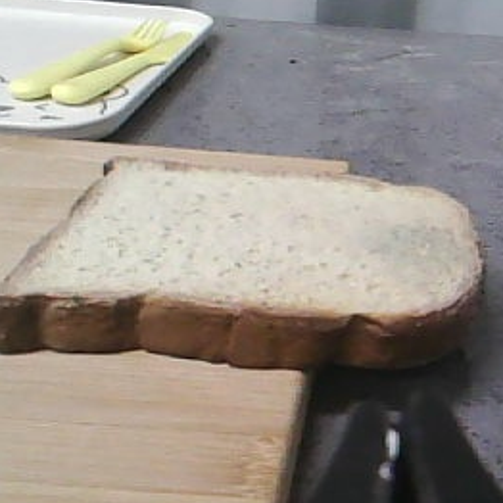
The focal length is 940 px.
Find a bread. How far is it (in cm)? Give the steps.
Location: (244, 269)
Edge pixels: (28, 253), (481, 280)
Apparent span = sqrt((481 - 28)^2 + (280 - 253)^2) = 454 px
Physical span: about 13.7 cm
Distance = focal length * physical span / apparent span = 940 * 13.7 / 454 = 28.4 cm
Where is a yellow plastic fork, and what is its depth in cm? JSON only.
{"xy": [35, 83], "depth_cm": 51.0}
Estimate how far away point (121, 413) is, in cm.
24.2
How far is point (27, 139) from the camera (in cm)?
41.5
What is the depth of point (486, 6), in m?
0.751
